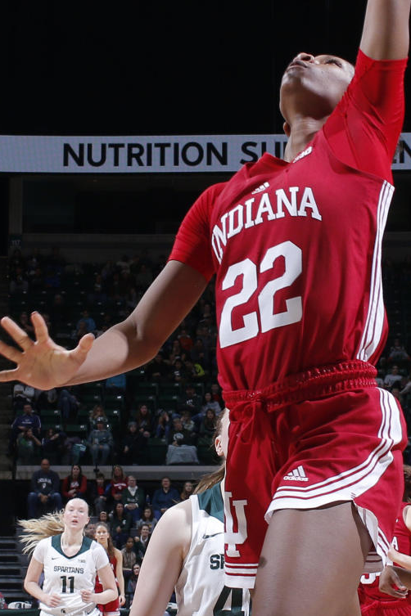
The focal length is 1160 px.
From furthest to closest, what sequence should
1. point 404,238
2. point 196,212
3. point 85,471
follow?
point 404,238
point 85,471
point 196,212

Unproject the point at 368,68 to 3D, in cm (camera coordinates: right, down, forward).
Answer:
(38, -56, 268)

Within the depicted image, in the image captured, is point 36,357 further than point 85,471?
No

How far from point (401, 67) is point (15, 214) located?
2495 centimetres

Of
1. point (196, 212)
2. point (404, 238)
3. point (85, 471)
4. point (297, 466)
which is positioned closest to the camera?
point (297, 466)

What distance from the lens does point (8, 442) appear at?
21.5m

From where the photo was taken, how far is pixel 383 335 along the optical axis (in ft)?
9.02

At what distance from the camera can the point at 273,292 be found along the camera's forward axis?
8.74ft

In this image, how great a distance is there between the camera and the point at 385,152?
2732 millimetres

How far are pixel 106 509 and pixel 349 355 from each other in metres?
15.9

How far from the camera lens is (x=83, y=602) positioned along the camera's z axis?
10.0 meters

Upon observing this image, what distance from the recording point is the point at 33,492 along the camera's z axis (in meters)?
18.3

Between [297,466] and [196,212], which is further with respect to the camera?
[196,212]

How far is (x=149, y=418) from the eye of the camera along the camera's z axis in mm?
21182

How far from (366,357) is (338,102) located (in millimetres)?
671

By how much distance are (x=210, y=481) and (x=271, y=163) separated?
152 cm

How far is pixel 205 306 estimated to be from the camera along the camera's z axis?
23.9 metres

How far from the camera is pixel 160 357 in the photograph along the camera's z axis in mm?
22810

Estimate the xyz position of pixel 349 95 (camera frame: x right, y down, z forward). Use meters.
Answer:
(0.34, -0.50, 2.73)

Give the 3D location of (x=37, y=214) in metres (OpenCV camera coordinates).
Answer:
(-4.01, -2.23, 27.74)

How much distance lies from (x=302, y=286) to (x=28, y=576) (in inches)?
331

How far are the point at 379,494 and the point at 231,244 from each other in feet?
2.42

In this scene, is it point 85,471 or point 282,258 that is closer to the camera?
point 282,258
